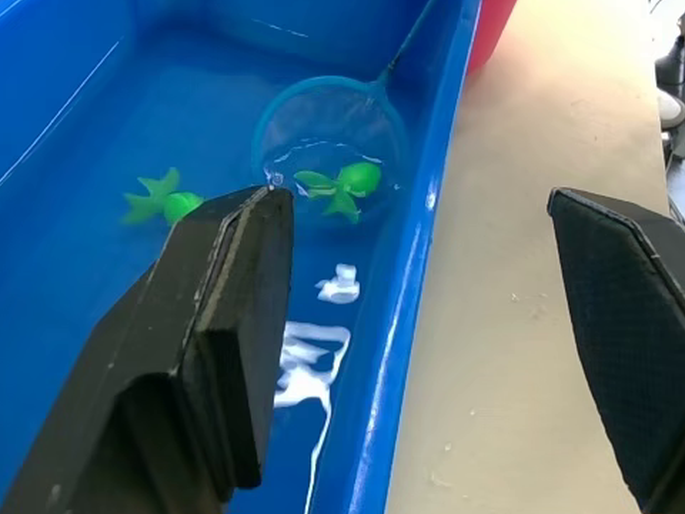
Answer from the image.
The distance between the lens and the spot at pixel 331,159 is 26.9 cm.
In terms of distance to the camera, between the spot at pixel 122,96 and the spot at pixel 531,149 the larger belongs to the spot at pixel 531,149.
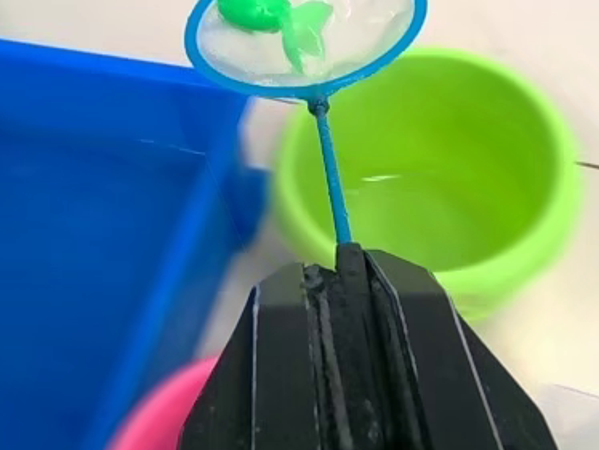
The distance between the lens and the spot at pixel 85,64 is 28.7 cm.
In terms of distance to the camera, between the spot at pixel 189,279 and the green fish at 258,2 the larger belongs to the spot at pixel 189,279.
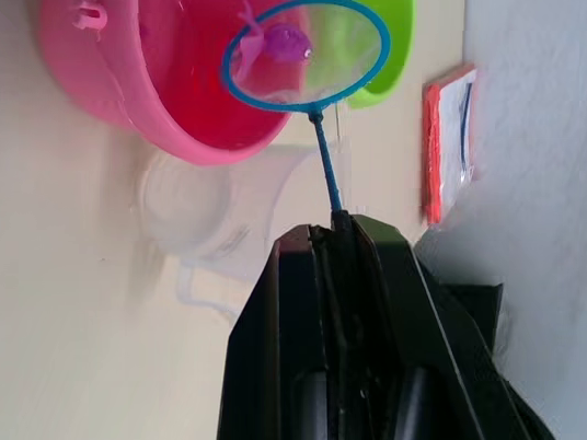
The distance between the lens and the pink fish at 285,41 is 19.1 cm.
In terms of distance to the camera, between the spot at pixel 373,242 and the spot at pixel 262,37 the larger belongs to the spot at pixel 262,37.
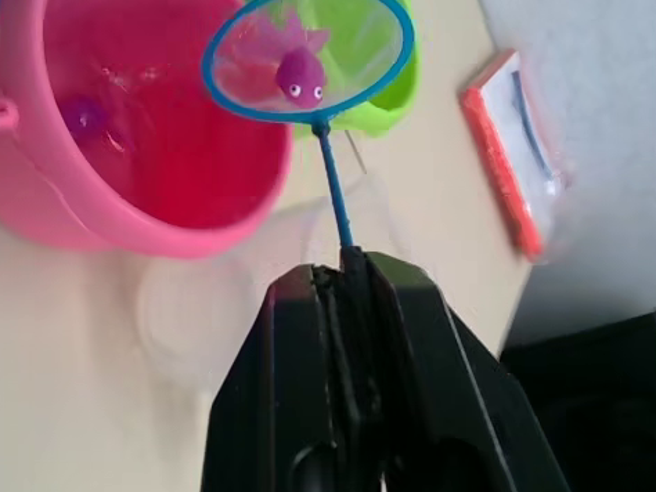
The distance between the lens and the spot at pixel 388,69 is 18.7 cm.
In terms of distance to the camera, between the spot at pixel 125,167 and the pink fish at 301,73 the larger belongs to the spot at pixel 125,167.
